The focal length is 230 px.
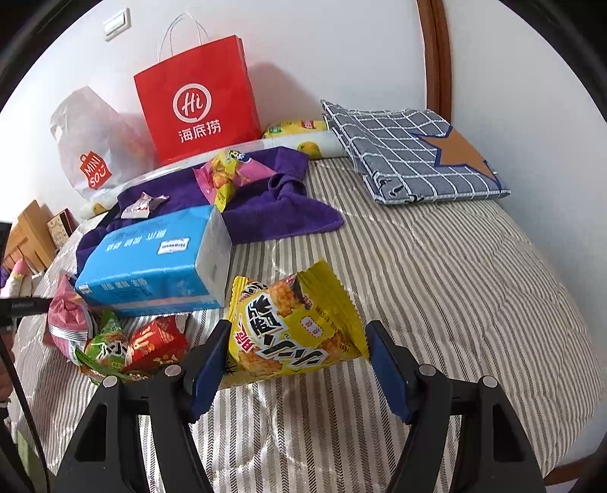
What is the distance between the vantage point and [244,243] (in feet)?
0.80

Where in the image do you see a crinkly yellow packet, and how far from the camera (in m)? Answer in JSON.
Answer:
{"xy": [296, 330], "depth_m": 0.087}

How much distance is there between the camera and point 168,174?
1.216 feet

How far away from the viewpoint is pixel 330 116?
0.35m

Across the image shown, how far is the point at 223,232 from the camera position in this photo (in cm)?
21.9

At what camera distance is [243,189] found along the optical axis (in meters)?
0.30

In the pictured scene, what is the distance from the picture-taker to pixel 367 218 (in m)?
0.26

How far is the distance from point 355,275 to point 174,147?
45.4 centimetres

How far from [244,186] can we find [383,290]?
0.709 ft

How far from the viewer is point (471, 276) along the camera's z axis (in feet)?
0.58

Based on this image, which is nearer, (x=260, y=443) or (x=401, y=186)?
(x=260, y=443)

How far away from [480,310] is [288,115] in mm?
554

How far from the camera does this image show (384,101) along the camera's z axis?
46.5 centimetres

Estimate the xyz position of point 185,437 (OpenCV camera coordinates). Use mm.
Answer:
(-30, 46, 43)

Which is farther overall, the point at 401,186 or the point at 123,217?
the point at 123,217

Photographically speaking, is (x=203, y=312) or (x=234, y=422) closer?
(x=234, y=422)

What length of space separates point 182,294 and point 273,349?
112 millimetres

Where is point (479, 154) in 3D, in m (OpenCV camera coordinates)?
(0.328, -0.199, 0.297)
